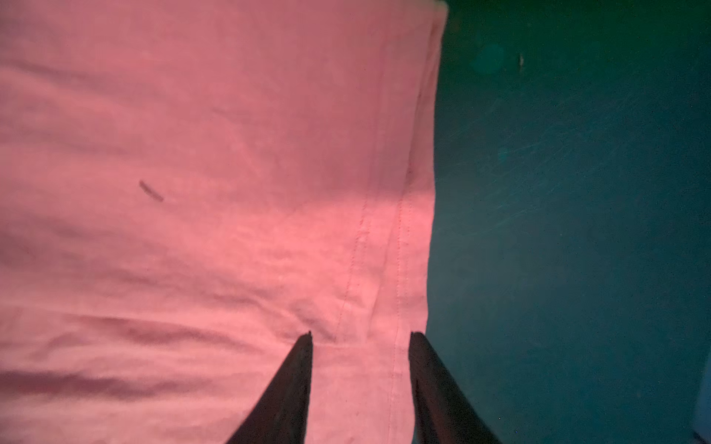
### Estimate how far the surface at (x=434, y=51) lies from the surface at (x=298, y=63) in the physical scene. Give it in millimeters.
77 mm

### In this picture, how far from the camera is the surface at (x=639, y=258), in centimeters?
20.1 cm

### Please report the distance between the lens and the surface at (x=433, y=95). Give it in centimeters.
14.6 cm

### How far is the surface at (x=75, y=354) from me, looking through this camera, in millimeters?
139 mm

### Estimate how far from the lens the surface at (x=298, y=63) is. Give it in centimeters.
12.8 cm

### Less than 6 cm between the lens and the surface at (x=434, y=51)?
No

